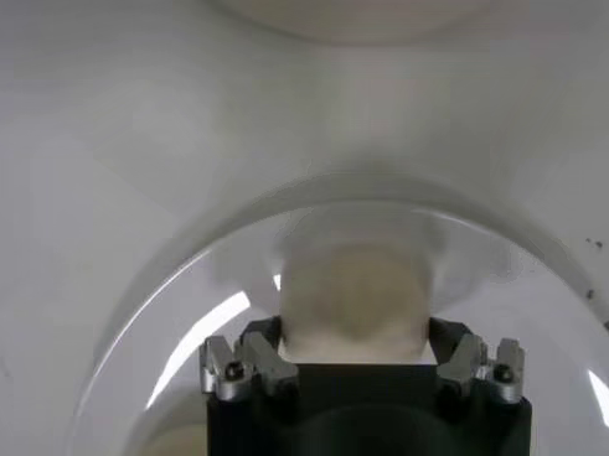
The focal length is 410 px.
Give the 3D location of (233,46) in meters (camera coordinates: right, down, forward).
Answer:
(-0.044, -0.114, 0.259)

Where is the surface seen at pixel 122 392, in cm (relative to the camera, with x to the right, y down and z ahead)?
(-9.8, 8.9, 22.6)

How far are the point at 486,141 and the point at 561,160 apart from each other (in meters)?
0.05

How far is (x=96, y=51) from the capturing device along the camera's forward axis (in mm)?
266

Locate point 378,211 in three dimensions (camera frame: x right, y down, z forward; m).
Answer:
(0.042, -0.009, 0.224)

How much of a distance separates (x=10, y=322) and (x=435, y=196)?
0.27 metres

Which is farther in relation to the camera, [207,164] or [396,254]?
[207,164]

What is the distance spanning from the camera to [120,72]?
0.26 meters

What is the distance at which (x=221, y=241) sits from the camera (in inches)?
8.91

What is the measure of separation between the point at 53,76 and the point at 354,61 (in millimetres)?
189

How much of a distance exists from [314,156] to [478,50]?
123 mm

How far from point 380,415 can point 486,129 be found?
18.7 cm

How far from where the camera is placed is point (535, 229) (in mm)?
236

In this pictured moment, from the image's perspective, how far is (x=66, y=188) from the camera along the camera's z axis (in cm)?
26.0

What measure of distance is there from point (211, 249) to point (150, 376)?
7.8 cm

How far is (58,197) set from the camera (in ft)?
0.85

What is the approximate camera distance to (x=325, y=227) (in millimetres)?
227

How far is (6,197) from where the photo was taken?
262mm

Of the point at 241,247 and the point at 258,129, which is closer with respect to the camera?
the point at 241,247

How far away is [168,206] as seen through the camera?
254mm

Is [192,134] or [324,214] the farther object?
[192,134]
